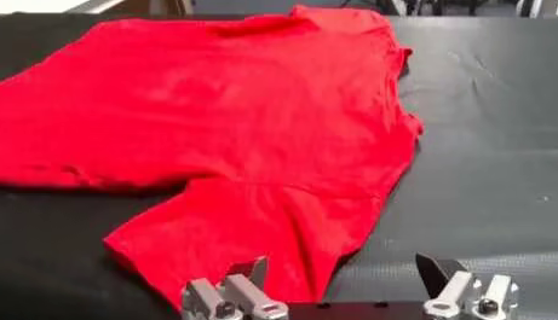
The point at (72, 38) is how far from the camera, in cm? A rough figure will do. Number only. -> 69
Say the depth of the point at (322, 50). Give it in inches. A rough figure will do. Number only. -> 21
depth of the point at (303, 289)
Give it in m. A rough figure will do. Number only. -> 0.26
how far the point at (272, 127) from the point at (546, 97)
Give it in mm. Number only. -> 306
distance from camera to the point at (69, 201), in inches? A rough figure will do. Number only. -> 14
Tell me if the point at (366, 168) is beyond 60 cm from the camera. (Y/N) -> N
